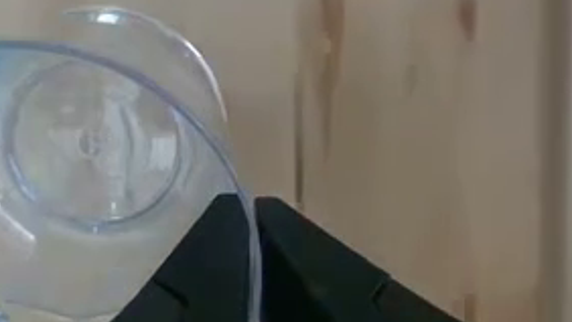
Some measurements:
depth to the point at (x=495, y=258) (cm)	33.4
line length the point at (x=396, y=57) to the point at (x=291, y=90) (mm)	54
